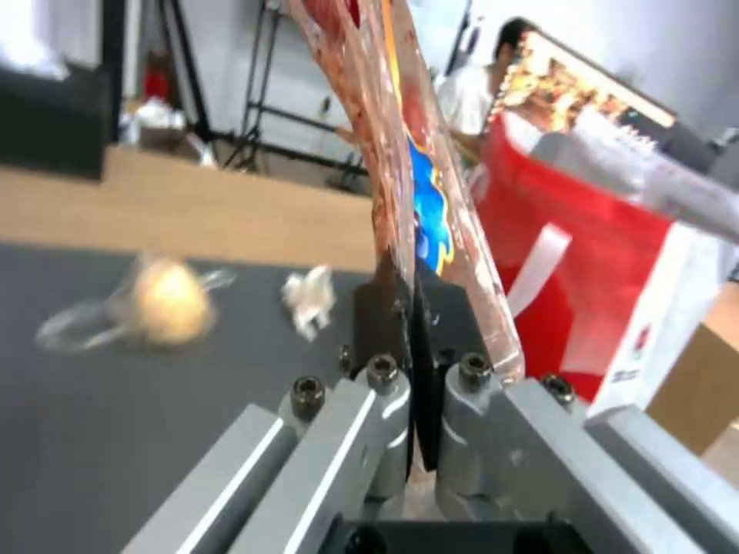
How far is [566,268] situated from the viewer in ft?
1.271

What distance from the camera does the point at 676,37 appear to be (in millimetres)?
3668

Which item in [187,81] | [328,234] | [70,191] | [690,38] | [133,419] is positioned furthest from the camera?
[690,38]

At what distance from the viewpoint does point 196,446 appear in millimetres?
314

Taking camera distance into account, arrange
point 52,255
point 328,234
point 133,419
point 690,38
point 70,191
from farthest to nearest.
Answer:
point 690,38, point 328,234, point 70,191, point 52,255, point 133,419

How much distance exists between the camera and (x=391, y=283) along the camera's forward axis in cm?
12.6

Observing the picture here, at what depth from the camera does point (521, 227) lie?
0.418m

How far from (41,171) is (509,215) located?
0.564 meters

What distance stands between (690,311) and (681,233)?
80mm

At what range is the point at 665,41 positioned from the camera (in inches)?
144.25

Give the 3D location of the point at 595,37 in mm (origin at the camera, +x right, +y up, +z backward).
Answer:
(2071, 1642, -3404)

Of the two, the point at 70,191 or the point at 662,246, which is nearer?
the point at 662,246

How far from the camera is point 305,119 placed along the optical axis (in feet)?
10.084

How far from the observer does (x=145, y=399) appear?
1.057 feet

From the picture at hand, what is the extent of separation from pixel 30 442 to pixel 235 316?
191 mm

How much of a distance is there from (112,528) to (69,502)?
3.2cm

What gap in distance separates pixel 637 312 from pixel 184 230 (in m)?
0.523

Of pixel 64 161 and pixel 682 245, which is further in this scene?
pixel 64 161

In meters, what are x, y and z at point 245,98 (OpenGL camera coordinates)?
(-0.940, 1.018, -2.840)

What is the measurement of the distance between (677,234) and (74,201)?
635 millimetres

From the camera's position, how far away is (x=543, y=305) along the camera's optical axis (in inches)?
16.03

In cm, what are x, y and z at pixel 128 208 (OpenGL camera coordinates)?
(-30.5, 6.5, -47.2)

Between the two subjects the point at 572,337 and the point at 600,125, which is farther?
the point at 600,125
